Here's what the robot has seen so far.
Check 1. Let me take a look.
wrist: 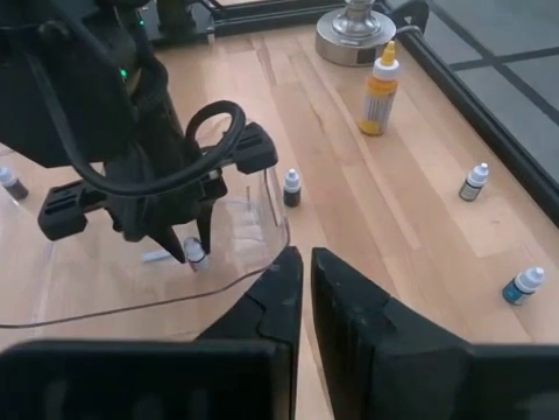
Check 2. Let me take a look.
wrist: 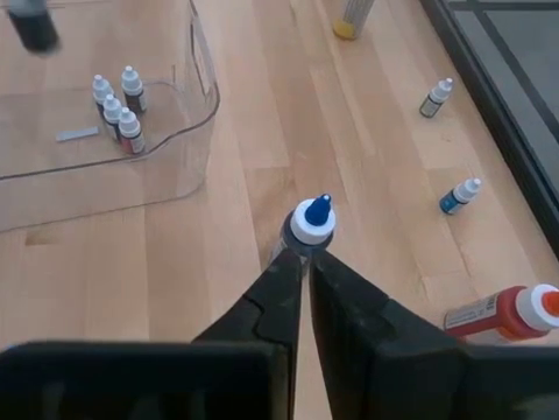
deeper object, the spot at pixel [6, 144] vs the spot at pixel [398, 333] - the spot at pixel [6, 144]
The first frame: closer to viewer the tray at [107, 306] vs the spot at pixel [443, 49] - the tray at [107, 306]
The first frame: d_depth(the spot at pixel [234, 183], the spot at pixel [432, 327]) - 37.4 cm
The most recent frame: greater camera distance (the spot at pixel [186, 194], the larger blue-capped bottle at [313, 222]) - the spot at pixel [186, 194]
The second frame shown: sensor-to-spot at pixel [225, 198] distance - 33.5 cm
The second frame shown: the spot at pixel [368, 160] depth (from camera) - 38.1 cm
